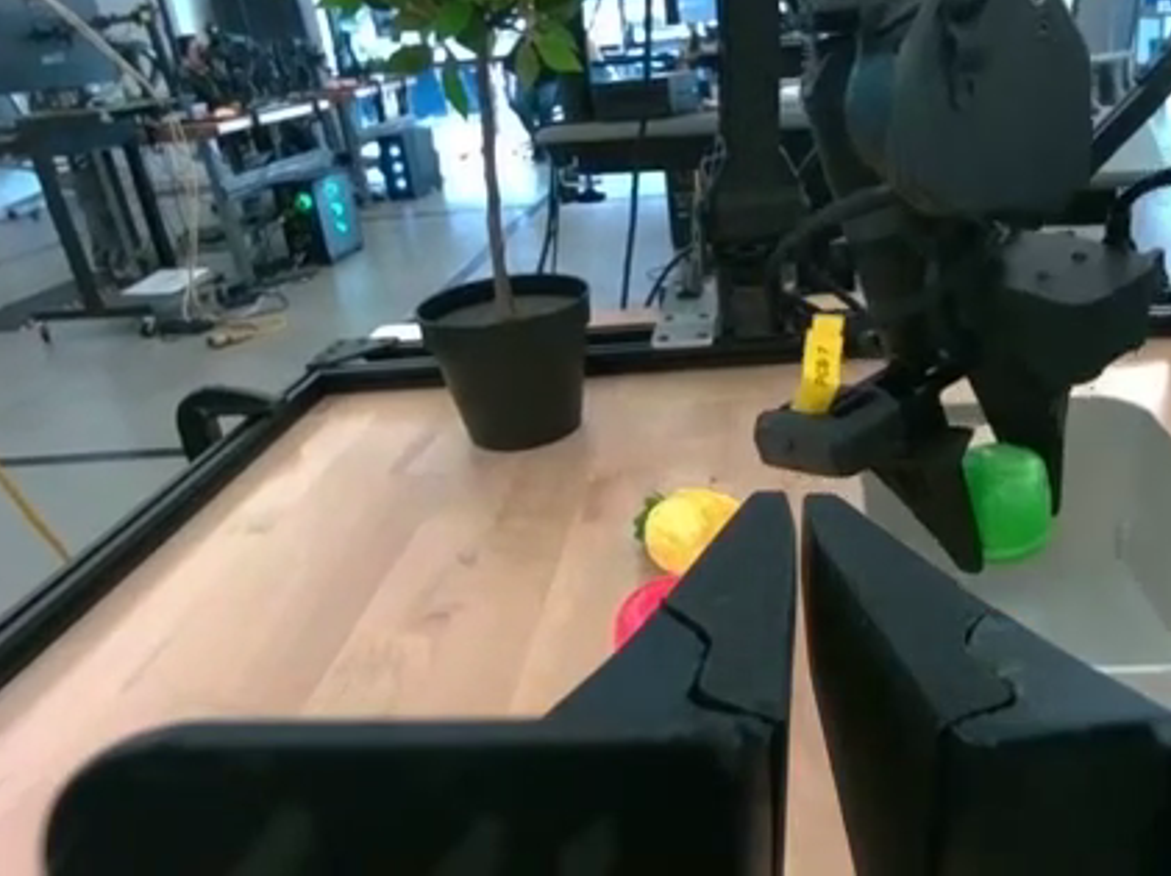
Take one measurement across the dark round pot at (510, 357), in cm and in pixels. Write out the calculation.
True size ≈ 9.4 cm
Edges: (440, 362), (582, 362)
Apparent size = 582 - 440 = 142 px
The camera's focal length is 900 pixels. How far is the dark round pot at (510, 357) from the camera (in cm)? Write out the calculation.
Depth = focal length × true size / apparent size = 900 × 9.4 / 142 = 59.6 cm
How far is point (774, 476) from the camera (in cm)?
55.8
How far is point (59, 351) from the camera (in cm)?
384.6
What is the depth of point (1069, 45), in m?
0.264
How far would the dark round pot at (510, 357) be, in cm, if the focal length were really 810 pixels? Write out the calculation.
Depth = focal length × true size / apparent size = 810 × 9.4 / 142 = 53.6 cm
